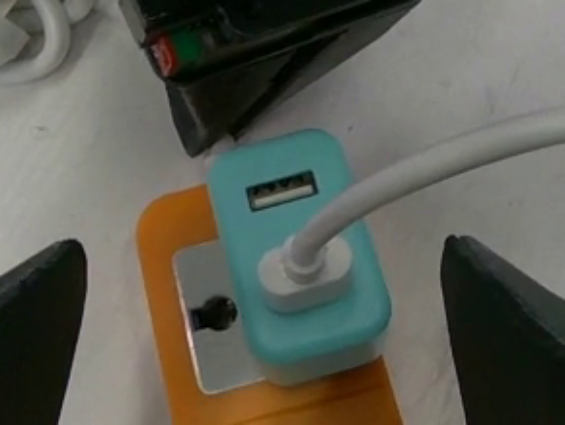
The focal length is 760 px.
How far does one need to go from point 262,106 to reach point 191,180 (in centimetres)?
4.5

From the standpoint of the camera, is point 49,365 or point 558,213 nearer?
point 49,365

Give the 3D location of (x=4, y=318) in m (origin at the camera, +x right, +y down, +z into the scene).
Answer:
(-0.039, 0.015, 0.110)

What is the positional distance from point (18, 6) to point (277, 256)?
4.60 inches

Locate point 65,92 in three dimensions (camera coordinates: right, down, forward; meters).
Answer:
(-0.063, -0.035, 0.219)

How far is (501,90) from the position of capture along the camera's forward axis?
0.699 feet

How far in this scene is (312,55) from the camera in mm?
144

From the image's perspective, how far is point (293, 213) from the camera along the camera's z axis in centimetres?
14.7

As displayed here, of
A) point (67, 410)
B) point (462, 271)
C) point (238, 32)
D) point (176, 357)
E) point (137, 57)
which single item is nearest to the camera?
point (238, 32)

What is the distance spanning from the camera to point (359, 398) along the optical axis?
16.8 cm

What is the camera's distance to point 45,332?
12.7cm

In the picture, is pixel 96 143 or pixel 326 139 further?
pixel 96 143

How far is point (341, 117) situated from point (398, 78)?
0.067 ft

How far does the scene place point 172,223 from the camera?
0.590 ft

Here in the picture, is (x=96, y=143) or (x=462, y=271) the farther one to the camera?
(x=96, y=143)

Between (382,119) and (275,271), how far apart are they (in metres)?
0.088

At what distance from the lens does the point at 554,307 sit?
106 millimetres

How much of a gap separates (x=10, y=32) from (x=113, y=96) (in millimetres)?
33

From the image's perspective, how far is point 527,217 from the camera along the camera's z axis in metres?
0.204

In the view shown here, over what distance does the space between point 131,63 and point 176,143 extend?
0.095ft

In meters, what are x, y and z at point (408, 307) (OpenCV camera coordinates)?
(0.033, 0.024, 0.199)

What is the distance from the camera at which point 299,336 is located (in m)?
0.141

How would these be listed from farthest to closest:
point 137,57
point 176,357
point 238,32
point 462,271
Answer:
point 137,57
point 176,357
point 462,271
point 238,32
